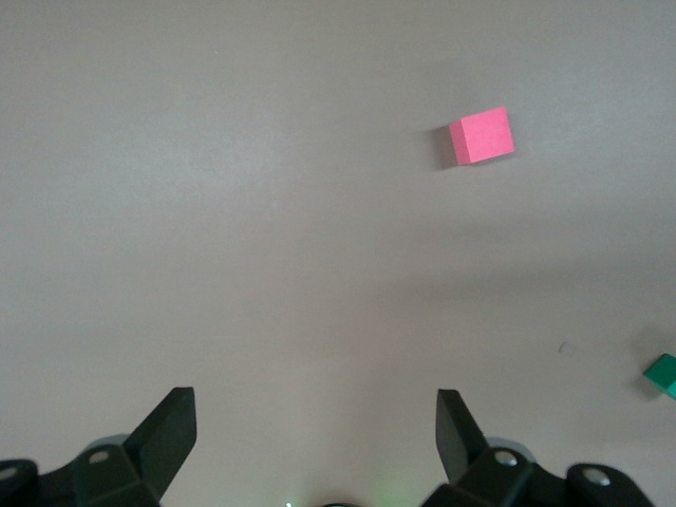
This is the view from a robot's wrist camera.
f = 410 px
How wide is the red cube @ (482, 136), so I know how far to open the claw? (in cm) 7.3 centimeters
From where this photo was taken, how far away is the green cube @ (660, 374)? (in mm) 624 millimeters
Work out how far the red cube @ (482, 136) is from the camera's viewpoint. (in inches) 20.7 inches
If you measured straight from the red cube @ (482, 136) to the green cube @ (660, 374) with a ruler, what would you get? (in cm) 46.6 centimeters
